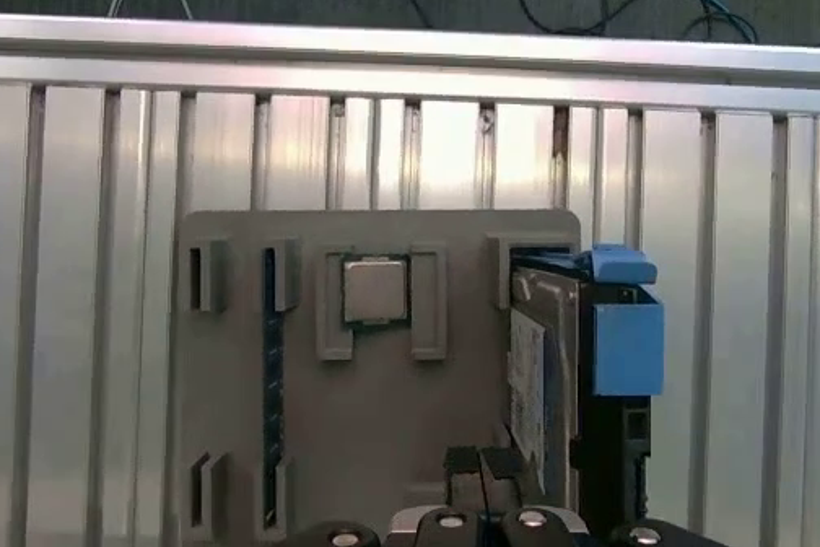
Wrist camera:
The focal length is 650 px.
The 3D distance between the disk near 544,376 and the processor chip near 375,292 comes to 5 inches.
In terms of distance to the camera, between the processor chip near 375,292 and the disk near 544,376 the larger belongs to the processor chip.
